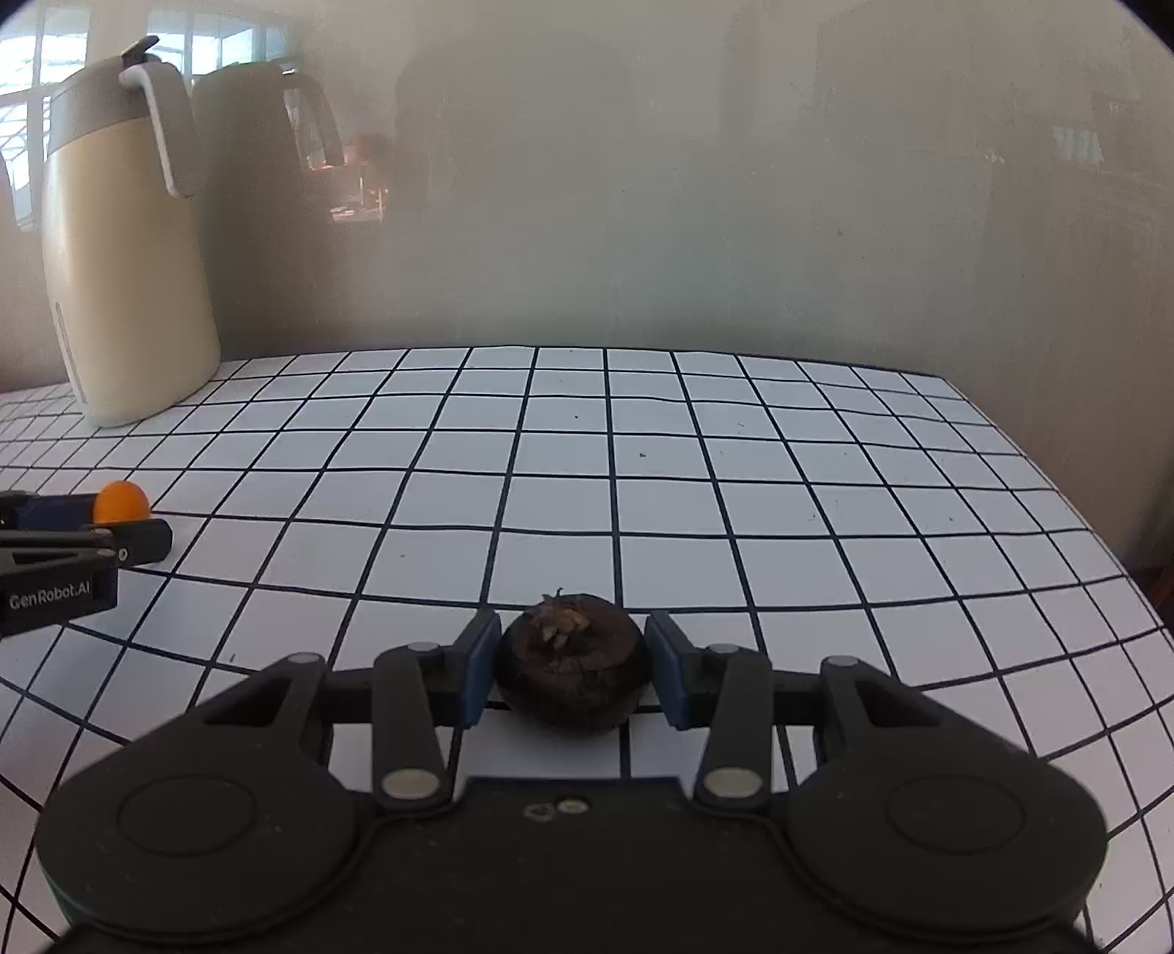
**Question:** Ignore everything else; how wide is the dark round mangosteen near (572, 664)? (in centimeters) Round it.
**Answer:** Something like 4 centimeters.

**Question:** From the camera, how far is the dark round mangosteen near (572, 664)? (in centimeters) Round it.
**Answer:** Depth: 12 centimeters.

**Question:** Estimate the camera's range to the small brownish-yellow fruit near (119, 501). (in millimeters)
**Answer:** I'd say 188 millimeters.

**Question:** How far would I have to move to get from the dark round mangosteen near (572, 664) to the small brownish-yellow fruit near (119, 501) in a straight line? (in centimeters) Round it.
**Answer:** Best guess: 22 centimeters.

